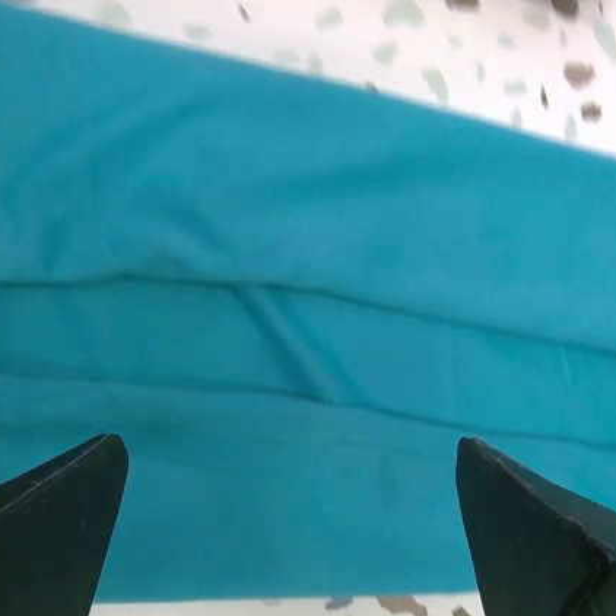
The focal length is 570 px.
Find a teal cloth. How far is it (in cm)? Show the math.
Pixel: (292, 283)
Opposite edges: (353, 592), (361, 90)
Span in the image = sqrt((361 - 353)**2 + (592 - 90)**2) = 502 px
True span ~ 23.6 cm
Depth = focal length * true span / span in the image = 570 * 23.6 / 502 = 26.8 cm
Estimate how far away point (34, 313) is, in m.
0.222
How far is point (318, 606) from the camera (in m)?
0.269
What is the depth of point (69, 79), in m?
0.217
